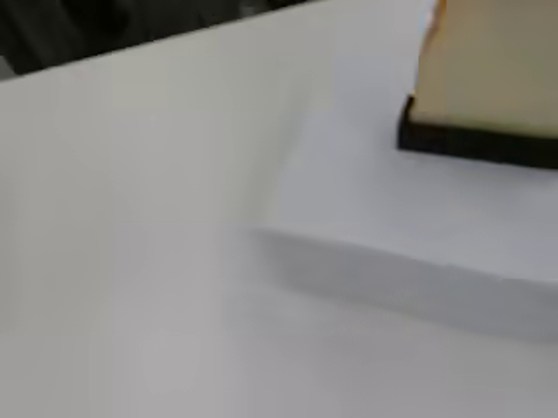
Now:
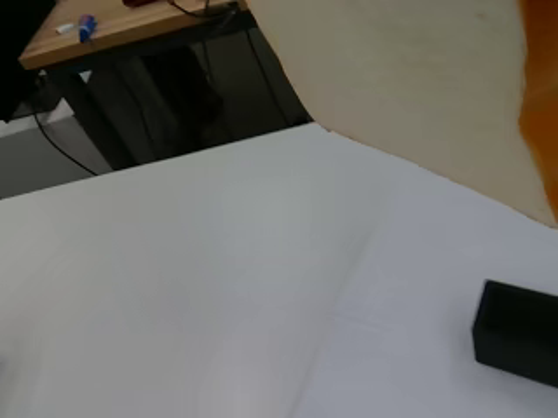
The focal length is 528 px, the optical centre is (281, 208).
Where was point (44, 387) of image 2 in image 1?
[48, 242]
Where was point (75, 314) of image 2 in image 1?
[63, 184]
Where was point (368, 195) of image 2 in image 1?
[310, 74]
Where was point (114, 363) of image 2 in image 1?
[110, 217]
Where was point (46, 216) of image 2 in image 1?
[9, 107]
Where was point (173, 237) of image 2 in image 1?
[142, 117]
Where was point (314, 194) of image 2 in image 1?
[264, 75]
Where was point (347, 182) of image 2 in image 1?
[292, 63]
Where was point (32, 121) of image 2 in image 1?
out of view
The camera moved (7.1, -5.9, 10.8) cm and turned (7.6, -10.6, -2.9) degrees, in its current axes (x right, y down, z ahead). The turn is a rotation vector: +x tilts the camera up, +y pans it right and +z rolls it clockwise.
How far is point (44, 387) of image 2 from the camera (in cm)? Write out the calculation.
Match in image 1: (48, 242)
Lens distortion: small
Corrected for the turn = (48, 242) rotated by (-7.6, 10.6, 2.9) degrees = (151, 300)
Disparity in x = 151 − 44 = 107 px
Pixels from centre = 151 − 281 = -130 px
Depth = (focal length × move right − pixels from centre × move ahead) / disparity = (528 × 7.1 − (-130) × 10.8) / 107 = (3748.8 − (-1404)) / 107 = 5152.8 / 107 = 48.2 cm
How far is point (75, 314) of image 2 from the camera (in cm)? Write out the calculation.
Match in image 1: (63, 184)
Lens distortion: small
Corrected for the turn = (63, 184) rotated by (-7.6, 10.6, 2.9) degrees = (170, 246)
Disparity in x = 170 − 75 = 95 px
Pixels from centre = 170 − 281 = -111 px
Depth = (focal length × move right − pixels from centre × move ahead) / disparity = (528 × 7.1 − (-111) × 10.8) / 95 = (3748.8 − (-1198.8)) / 95 = 4947.6 / 95 = 52.1 cm
